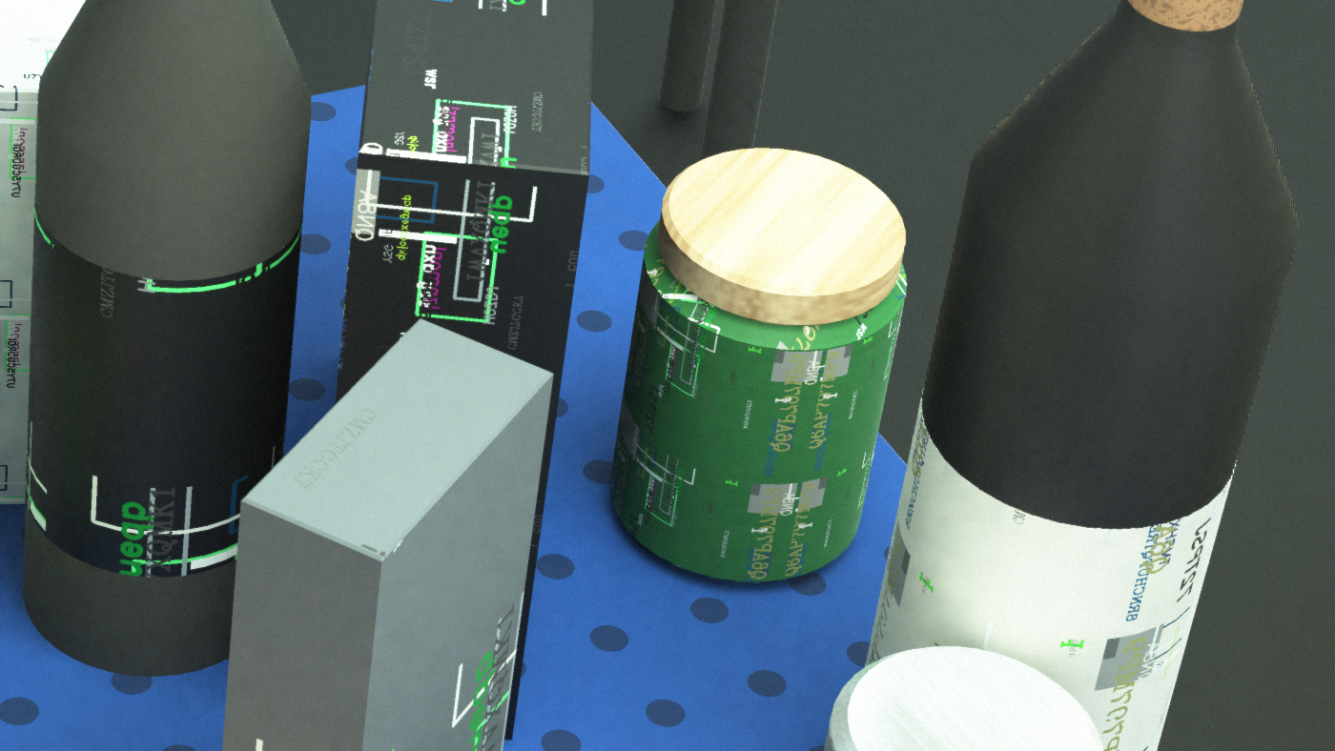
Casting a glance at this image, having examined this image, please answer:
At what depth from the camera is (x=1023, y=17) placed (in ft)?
8.956

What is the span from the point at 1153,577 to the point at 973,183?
0.402 feet

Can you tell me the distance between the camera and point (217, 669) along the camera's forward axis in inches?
46.95

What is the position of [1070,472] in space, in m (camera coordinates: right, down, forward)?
(0.106, 0.026, 1.040)

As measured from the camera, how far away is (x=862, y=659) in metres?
1.233

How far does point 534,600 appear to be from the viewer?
4.052 feet

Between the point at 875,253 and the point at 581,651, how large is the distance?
0.504 feet

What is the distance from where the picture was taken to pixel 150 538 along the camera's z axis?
1.152 metres

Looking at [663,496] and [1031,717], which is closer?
[1031,717]

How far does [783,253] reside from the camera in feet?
3.912

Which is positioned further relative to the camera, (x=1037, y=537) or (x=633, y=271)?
(x=633, y=271)

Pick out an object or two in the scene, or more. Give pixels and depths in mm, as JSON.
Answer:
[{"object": "jar", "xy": [758, 365], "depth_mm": 1192}]

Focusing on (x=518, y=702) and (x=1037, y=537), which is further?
(x=518, y=702)

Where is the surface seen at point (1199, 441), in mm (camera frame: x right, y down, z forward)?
(141, 18, 1042)

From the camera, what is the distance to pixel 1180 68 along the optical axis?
99.4cm

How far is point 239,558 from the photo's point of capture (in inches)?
38.88

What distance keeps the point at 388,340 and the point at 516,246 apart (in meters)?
0.048

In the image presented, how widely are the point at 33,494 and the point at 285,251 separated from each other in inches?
4.71
